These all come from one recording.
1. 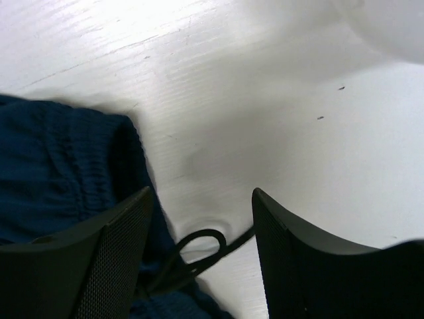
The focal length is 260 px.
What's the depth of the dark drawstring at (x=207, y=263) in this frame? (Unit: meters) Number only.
0.226
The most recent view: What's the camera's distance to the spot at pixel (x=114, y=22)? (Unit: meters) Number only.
0.147
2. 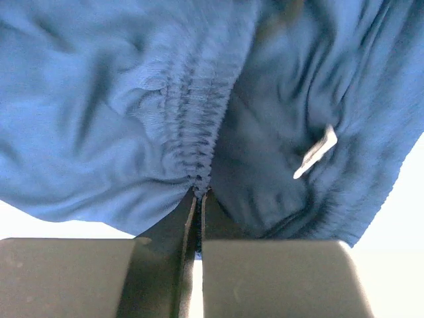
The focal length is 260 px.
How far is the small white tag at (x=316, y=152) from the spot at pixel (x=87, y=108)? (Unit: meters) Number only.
0.162
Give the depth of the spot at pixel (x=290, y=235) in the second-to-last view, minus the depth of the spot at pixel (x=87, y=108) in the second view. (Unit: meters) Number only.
-0.099
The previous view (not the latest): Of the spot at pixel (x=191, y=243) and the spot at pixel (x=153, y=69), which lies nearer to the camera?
spot at pixel (x=153, y=69)
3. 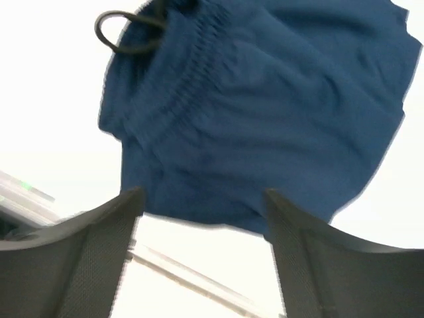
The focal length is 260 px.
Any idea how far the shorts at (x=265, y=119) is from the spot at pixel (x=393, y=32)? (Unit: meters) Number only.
0.145
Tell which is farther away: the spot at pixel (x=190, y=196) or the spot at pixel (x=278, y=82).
spot at pixel (x=190, y=196)
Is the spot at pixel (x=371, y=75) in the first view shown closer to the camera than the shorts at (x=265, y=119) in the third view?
Yes.
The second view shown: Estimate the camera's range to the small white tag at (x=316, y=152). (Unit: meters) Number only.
0.176
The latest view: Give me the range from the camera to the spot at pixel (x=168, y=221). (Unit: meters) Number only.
0.321
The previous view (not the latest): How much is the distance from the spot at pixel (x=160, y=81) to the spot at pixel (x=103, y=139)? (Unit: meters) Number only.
0.061
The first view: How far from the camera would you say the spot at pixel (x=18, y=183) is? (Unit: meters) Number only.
0.177
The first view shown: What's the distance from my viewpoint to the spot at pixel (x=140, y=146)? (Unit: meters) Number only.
0.181
